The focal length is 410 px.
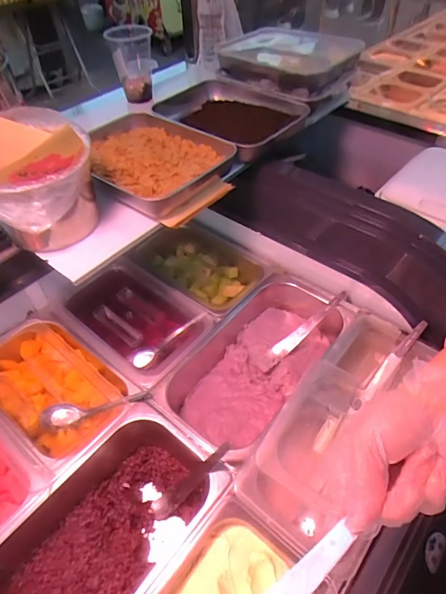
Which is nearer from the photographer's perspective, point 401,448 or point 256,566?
point 401,448

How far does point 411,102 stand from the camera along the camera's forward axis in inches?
54.17

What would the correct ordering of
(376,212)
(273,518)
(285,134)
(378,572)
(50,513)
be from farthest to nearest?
(285,134) → (376,212) → (50,513) → (273,518) → (378,572)

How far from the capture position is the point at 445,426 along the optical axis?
30.0 centimetres

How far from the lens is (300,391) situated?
561 millimetres

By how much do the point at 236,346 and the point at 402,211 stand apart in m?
0.34

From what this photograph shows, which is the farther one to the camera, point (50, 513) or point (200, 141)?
point (200, 141)

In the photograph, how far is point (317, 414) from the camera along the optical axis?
56.2 cm

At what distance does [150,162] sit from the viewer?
0.64m

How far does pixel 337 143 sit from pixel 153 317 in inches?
21.72

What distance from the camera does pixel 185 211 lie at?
22.89 inches

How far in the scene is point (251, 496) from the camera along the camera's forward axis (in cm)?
48.9

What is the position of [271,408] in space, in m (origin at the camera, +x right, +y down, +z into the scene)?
(0.075, 0.173, 0.629)

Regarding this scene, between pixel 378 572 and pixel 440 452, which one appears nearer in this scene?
pixel 440 452

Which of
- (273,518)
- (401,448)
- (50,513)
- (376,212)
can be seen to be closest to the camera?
(401,448)

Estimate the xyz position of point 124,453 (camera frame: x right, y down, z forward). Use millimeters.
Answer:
(-144, 230, 596)

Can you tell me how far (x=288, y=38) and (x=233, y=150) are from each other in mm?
335

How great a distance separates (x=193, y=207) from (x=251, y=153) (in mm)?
148

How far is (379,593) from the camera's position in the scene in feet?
1.35

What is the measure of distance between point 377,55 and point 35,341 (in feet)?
5.43

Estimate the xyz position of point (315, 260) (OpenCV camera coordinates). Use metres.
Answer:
(0.159, -0.062, 0.699)

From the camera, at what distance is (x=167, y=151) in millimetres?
685

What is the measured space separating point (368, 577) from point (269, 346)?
1.147 feet
